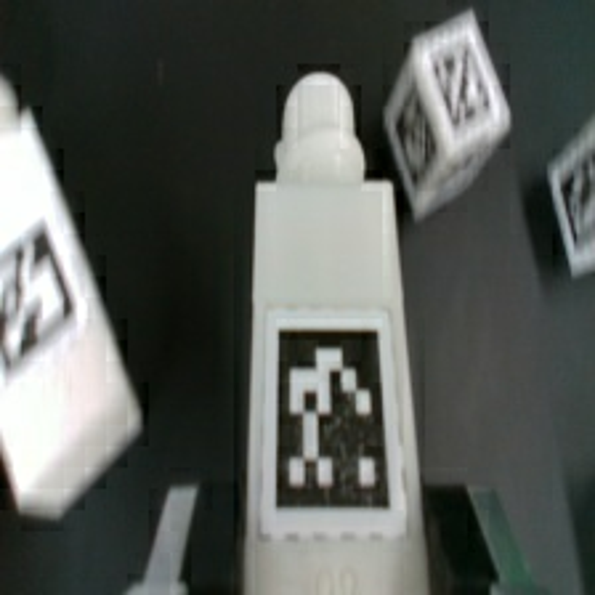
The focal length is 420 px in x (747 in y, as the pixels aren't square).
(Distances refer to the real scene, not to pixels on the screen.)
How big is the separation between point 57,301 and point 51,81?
66 mm

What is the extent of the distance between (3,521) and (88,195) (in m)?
0.066

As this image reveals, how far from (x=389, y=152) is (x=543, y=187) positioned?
3.00 inches

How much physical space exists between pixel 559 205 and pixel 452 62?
0.075 m

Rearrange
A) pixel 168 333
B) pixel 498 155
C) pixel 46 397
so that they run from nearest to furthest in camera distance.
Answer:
1. pixel 46 397
2. pixel 168 333
3. pixel 498 155

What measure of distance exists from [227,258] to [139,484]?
5.4cm

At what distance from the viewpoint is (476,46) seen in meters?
0.166

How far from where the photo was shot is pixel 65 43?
0.163 meters

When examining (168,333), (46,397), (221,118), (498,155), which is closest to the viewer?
(46,397)

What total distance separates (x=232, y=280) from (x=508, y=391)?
0.116m

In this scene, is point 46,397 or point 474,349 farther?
point 474,349

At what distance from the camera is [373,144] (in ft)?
0.600

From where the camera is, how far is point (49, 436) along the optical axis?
11.3 centimetres

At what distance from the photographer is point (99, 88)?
162mm

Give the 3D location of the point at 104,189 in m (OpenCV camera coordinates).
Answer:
(-0.072, -0.021, 0.155)

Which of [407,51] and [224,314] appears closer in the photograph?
[224,314]

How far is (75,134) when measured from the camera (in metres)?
0.157

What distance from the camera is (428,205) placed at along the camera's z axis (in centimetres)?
17.8

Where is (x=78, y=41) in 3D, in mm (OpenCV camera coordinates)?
(-87, -55, 164)

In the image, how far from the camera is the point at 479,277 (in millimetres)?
181

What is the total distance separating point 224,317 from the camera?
0.509 ft

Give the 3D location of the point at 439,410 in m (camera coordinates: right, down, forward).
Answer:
(0.054, 0.026, 0.166)

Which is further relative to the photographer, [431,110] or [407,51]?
[407,51]
